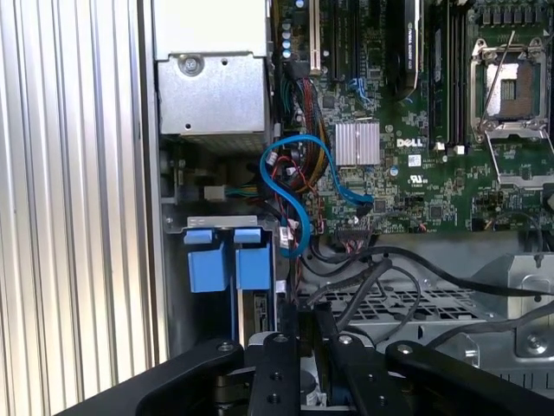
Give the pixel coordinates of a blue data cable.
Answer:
(305,227)

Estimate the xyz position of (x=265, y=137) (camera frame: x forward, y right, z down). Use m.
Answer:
(0.227, -0.007, -0.050)

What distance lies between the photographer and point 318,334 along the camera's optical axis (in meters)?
0.124

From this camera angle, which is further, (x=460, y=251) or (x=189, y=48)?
(x=460, y=251)

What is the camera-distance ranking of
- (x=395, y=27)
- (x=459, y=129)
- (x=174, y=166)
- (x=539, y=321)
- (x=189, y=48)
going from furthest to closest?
(x=459, y=129) → (x=395, y=27) → (x=539, y=321) → (x=174, y=166) → (x=189, y=48)

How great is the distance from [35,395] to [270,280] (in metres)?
0.347

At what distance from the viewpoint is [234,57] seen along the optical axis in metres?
0.200

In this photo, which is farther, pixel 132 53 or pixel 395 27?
pixel 132 53

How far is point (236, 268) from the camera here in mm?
215

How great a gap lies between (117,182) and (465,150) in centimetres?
35.8

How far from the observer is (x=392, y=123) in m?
0.344

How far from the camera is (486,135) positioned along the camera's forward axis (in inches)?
13.19

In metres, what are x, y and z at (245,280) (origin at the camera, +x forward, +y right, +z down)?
(0.217, -0.020, 0.043)

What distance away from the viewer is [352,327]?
26.7 centimetres

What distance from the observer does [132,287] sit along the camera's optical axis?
1.232ft

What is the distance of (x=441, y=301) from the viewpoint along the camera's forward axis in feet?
1.070

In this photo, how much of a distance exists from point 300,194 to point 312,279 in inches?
3.81

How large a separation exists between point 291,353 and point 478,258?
34.2 cm
